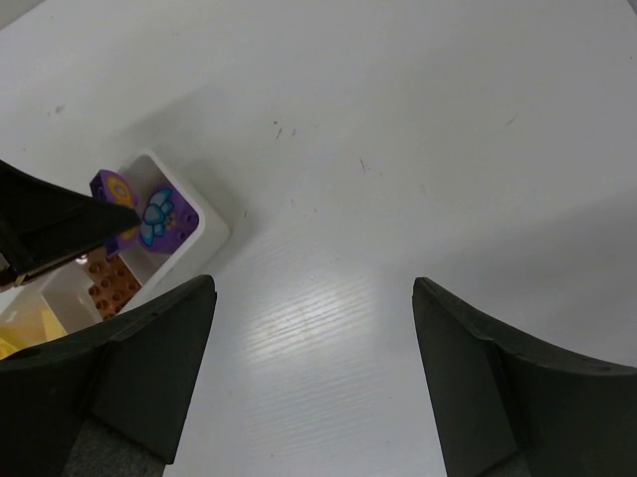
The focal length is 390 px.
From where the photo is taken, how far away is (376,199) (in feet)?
1.080

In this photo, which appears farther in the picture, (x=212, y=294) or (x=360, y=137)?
(x=360, y=137)

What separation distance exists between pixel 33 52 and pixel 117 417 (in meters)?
0.541

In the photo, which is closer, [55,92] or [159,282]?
[159,282]

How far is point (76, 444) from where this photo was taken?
71mm

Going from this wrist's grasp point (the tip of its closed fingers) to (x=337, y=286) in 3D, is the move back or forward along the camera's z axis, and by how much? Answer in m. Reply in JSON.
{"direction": "forward", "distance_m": 0.181}

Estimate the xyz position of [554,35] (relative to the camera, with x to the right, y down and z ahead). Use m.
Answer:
(0.181, -0.159, 0.306)

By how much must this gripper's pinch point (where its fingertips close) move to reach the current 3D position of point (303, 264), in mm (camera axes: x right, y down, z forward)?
(-15, 6, 191)

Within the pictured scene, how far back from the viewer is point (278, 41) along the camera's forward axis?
14.57 inches

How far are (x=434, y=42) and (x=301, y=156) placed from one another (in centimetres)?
15.0

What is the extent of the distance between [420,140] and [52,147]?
39.8 centimetres

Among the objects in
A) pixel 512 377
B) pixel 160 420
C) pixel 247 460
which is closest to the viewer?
pixel 512 377

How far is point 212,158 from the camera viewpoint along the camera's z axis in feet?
1.230

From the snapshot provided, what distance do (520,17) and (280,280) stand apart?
296 mm

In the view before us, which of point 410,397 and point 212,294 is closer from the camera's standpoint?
point 212,294

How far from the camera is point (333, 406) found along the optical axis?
12.59 inches

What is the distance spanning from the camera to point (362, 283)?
32.5 centimetres

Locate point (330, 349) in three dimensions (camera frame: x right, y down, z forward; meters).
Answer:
(0.003, 0.095, 0.326)

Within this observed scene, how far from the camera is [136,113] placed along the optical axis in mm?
404

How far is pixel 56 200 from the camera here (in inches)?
10.10

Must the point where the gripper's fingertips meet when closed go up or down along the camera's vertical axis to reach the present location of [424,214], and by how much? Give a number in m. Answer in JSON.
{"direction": "up", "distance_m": 0.037}

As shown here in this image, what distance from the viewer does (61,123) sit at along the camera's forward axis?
43.0cm

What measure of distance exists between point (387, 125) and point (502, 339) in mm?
274

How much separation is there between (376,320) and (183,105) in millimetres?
281

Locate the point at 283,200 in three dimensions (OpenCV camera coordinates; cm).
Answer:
(-4.0, -3.2, 35.1)

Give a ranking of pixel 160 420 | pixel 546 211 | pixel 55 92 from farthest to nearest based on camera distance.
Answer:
pixel 55 92
pixel 546 211
pixel 160 420

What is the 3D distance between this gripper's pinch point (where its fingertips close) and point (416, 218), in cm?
19.0
